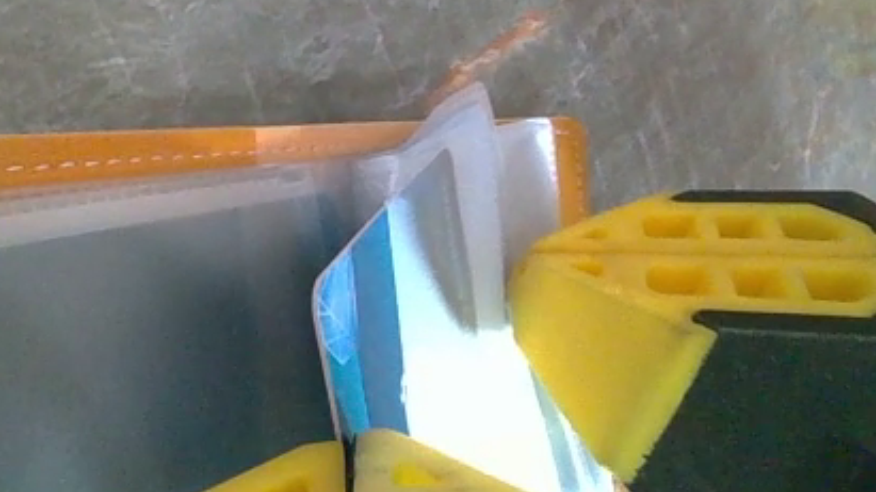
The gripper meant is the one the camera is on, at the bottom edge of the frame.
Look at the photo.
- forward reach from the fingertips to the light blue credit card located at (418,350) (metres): 0.040
